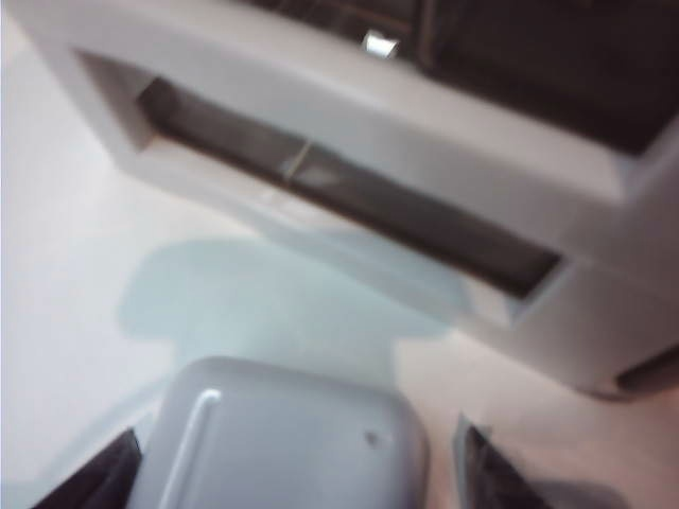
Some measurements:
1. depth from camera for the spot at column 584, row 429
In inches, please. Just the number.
4.3
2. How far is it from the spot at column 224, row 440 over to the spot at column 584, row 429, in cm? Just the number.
7.9
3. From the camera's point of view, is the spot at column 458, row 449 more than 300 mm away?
No
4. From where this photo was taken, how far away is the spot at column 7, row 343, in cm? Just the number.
12.3
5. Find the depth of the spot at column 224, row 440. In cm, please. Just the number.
9.7
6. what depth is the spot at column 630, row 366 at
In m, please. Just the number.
0.092
